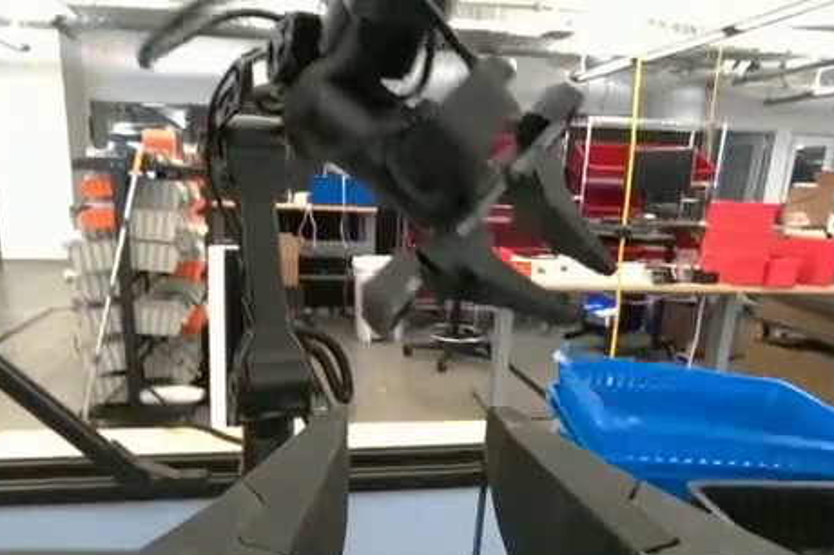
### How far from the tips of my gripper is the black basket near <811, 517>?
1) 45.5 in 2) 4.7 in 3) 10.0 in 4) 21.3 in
3) 10.0 in

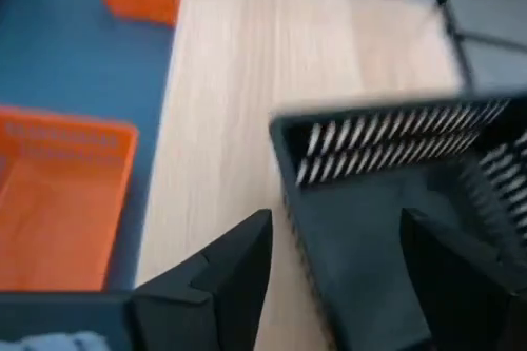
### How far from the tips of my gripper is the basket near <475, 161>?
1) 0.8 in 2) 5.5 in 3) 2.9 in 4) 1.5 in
2) 5.5 in

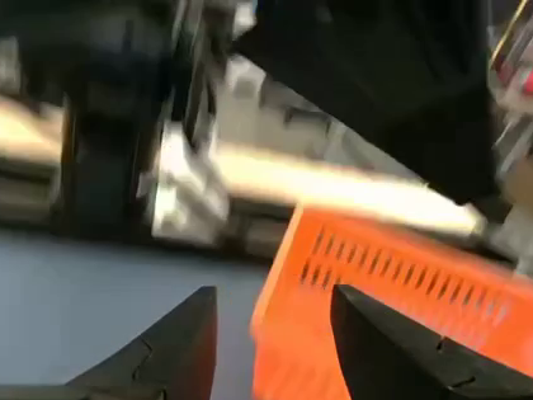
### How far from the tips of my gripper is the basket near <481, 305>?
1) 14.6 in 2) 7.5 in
2) 7.5 in

